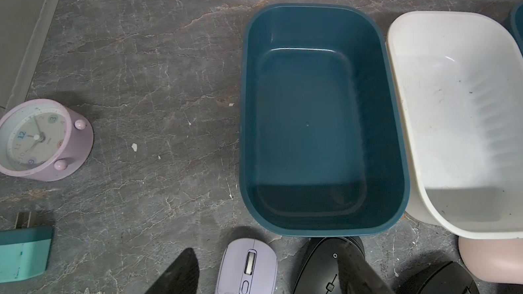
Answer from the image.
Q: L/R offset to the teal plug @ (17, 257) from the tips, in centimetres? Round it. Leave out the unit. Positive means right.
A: -25
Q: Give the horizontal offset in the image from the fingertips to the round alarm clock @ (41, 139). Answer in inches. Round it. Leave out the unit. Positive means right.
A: -10
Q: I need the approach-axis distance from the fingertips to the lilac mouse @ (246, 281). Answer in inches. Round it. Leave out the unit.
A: 3
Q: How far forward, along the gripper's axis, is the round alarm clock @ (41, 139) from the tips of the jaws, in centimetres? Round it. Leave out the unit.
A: 16
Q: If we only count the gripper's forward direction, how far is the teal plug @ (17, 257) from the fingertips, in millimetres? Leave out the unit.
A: 81
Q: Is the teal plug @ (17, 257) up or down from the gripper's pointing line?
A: down
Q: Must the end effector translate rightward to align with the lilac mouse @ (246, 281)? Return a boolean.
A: False
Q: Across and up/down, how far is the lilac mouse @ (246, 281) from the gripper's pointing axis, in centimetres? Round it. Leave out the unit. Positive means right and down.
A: [-2, 12]
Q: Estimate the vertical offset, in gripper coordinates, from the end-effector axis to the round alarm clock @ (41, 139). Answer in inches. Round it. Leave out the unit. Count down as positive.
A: 1
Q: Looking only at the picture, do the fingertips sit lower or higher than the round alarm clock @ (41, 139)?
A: Lower
